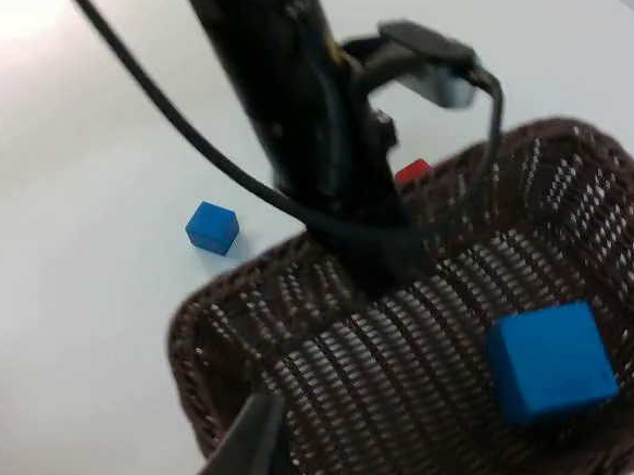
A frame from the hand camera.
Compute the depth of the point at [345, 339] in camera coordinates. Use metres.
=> Around 0.482 metres.
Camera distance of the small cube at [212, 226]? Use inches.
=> Around 20.2 inches.
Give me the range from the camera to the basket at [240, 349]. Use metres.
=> Around 0.446 metres.
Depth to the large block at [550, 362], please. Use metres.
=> Around 0.411 metres.
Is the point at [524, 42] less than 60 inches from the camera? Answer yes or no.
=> Yes.
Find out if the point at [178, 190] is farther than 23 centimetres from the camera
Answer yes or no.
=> Yes.
